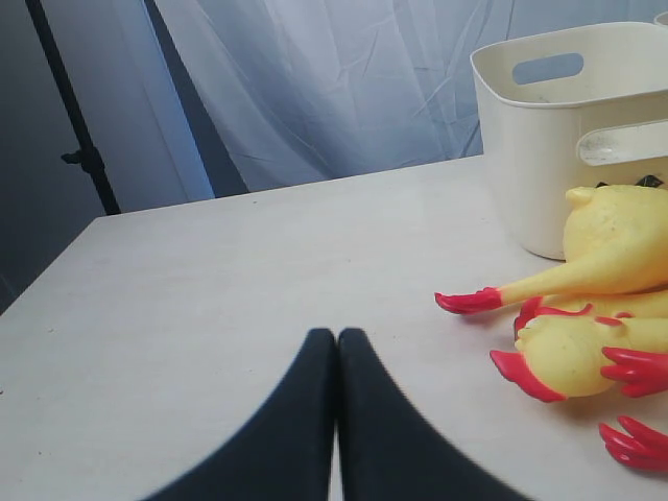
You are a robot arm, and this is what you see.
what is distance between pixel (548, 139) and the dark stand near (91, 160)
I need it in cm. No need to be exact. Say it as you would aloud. Sixty-eight centimetres
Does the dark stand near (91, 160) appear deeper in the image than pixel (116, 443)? Yes
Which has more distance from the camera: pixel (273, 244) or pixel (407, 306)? Pixel (273, 244)
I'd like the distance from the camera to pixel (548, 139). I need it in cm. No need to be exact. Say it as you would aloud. Thirty-nine centimetres
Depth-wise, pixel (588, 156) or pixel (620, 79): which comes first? Pixel (588, 156)
